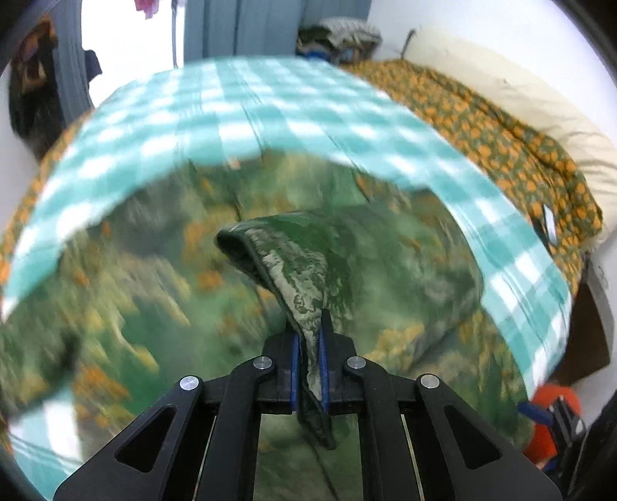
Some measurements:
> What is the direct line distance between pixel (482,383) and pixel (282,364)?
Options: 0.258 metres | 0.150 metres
0.258 metres
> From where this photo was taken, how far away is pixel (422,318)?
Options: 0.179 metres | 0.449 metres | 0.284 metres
0.179 metres
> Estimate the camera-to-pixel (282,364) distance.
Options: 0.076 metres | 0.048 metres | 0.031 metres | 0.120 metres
0.076 metres
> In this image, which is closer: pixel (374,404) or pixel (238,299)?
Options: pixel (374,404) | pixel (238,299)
pixel (374,404)
